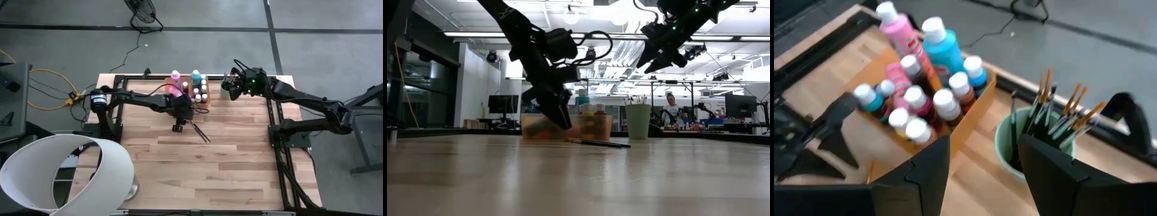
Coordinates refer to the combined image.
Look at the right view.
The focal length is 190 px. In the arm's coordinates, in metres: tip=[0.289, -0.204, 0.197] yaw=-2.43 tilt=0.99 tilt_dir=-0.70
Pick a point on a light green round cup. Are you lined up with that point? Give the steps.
Light green round cup: pixel (1003, 139)
Going straight down, the gripper lands at: (1010, 203)
Error right in the picture ≈ 0.003 m
Error up in the picture ≈ 0.056 m
Picture right, in the arm's axes = (cos(yaw), sin(yaw)) = (cos(-2.43), sin(-2.43)) = (-0.757, -0.653)
Picture up, in the arm's axes = (-sin(yaw), cos(yaw)) = (0.653, -0.757)
Move = error right × picture right + error up × picture up = 0.003 × (-0.757, -0.653) + 0.056 × (0.653, -0.757) = (0.034, -0.044) m
Target = tip + move = (0.289, -0.204) + (0.034, -0.044) = (0.323, -0.248) m
Distance to move = √(0.034² + (-0.044)²) = 0.056 m
Lined up (within 0.02 m)? 0.056 ≥ 0.02, so no
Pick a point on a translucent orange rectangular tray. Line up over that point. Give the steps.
Translucent orange rectangular tray: pixel (974, 108)
Going straight down, the gripper lands at: (1010, 203)
Error right in the picture ≈ -0.038 m
Error up in the picture ≈ 0.126 m
Picture right, in the arm's axes = (cos(yaw), sin(yaw)) = (cos(-2.43), sin(-2.43)) = (-0.757, -0.653)
Picture up, in the arm's axes = (-sin(yaw), cos(yaw)) = (0.653, -0.757)
Move = error right × picture right + error up × picture up = -0.038 × (-0.757, -0.653) + 0.126 × (0.653, -0.757) = (0.111, -0.071) m
Target = tip + move = (0.289, -0.204) + (0.111, -0.071) = (0.400, -0.275) m
Distance to move = √(0.111² + (-0.071)²) = 0.132 m
Lined up already (within 0.02 m)? 0.132 ≥ 0.02, so no
